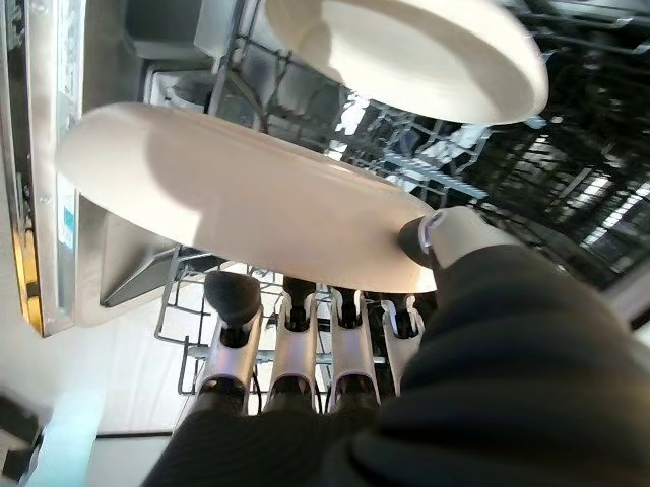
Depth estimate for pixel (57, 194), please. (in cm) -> Somewhere near 29.5 centimeters.
